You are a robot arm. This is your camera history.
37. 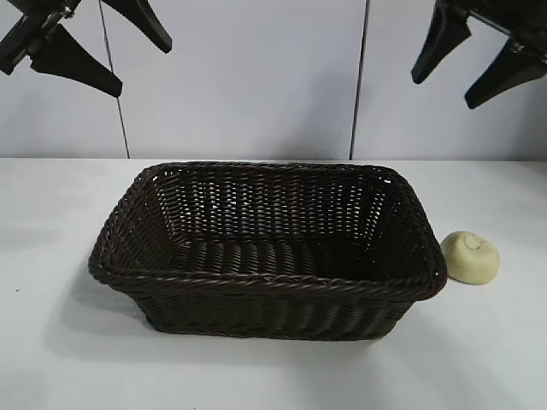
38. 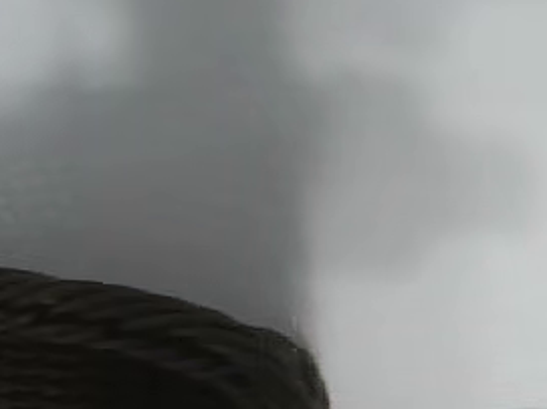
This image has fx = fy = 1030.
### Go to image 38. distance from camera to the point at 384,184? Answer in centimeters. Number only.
33.6

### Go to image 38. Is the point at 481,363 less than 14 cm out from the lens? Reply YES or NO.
NO

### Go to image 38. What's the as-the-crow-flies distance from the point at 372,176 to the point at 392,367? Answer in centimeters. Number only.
6.2

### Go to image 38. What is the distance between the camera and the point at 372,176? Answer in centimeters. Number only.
33.8

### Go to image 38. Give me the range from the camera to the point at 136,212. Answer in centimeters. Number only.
36.7

